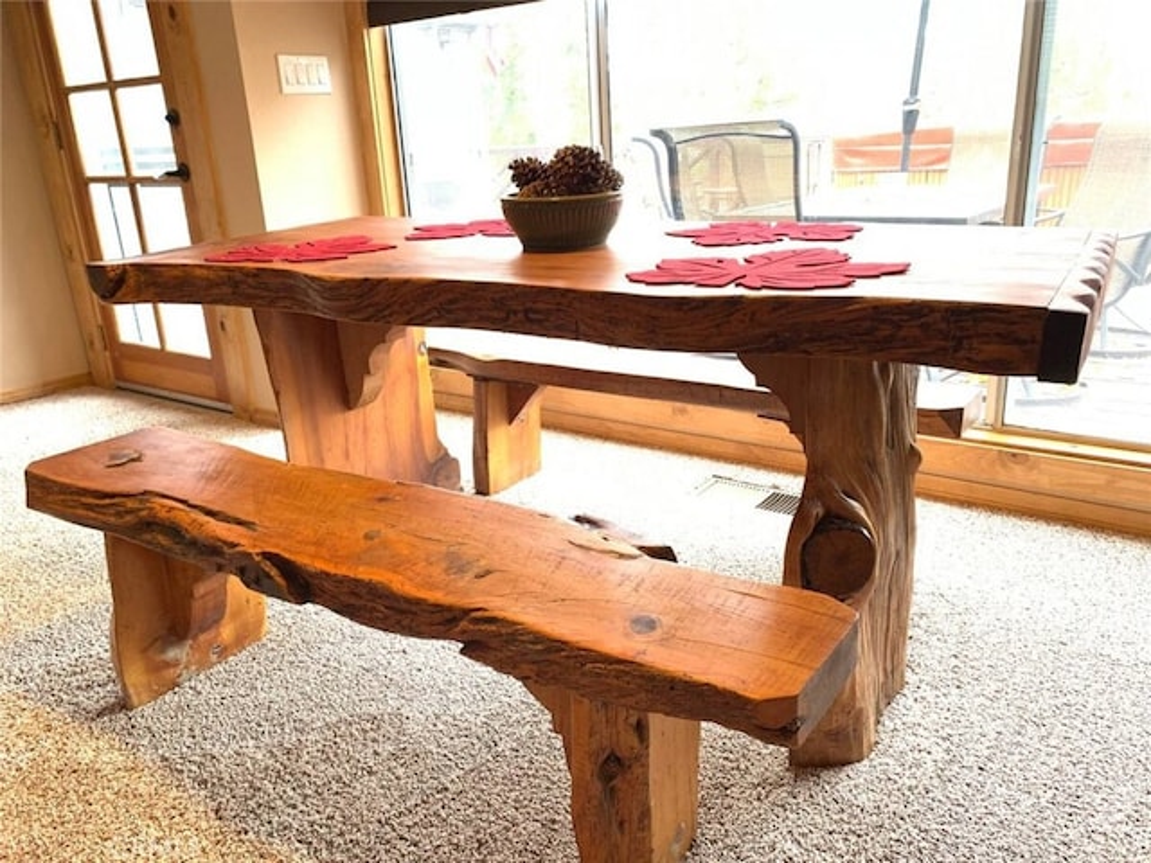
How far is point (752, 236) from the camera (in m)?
1.594
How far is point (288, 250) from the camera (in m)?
1.783
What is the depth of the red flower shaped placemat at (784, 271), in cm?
126.3
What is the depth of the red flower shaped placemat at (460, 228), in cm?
195.4
